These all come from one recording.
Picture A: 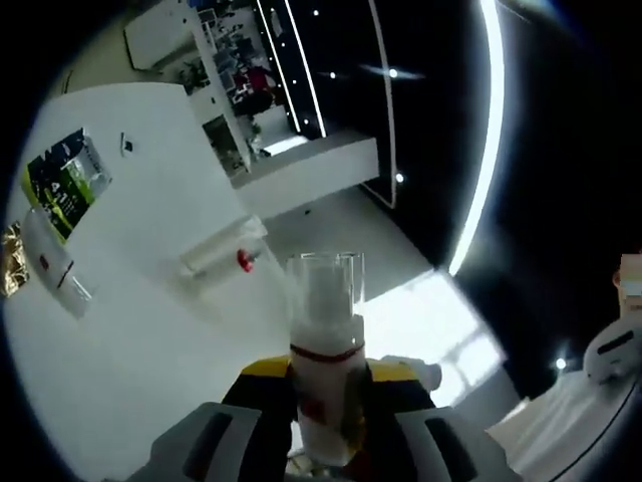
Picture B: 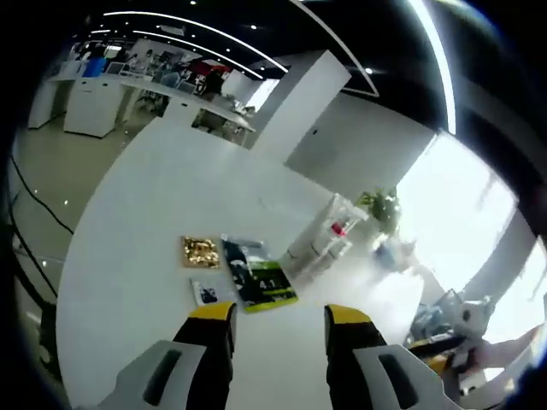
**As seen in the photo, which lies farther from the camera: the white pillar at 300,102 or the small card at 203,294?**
The white pillar

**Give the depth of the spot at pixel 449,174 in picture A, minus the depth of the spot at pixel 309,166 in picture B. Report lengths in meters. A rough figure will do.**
-1.1 m

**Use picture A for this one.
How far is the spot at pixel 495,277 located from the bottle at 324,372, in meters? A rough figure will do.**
Approx. 2.9 m

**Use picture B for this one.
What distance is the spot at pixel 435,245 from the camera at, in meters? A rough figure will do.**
Approx. 1.7 m

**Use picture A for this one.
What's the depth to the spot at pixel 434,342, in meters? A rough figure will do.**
Approx. 2.3 m

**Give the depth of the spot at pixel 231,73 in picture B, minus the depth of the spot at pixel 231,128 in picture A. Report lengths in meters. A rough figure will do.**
2.3 m

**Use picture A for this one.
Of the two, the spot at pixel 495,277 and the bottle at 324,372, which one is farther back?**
The spot at pixel 495,277

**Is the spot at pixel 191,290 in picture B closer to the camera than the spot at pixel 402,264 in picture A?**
Yes

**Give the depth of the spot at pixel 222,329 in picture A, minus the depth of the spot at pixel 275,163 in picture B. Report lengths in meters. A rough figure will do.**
-0.7 m

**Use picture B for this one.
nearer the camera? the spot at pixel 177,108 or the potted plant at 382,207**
The potted plant at 382,207

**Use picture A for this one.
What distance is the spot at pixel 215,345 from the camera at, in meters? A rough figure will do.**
Approx. 0.3 m

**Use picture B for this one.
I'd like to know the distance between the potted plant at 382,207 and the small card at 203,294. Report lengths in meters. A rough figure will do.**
Approx. 1.1 m

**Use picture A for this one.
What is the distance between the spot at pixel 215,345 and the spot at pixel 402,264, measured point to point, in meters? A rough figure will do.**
Approx. 2.9 m

